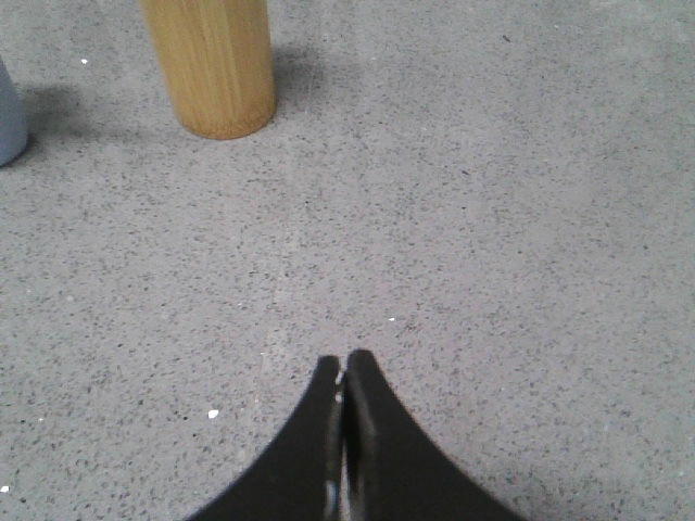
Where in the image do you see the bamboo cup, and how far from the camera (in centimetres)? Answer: (212, 65), 34.1 centimeters
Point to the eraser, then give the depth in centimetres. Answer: no eraser in view
